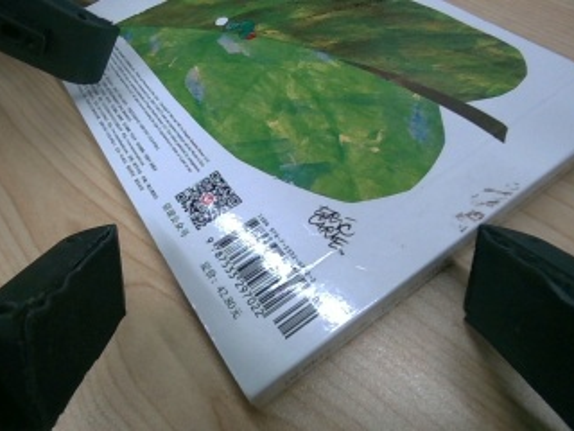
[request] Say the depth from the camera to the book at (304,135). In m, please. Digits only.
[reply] 0.104
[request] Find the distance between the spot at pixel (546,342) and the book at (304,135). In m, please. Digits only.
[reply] 0.068
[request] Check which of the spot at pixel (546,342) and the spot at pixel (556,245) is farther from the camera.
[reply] spot at pixel (556,245)
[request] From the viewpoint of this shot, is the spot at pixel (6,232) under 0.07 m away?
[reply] no
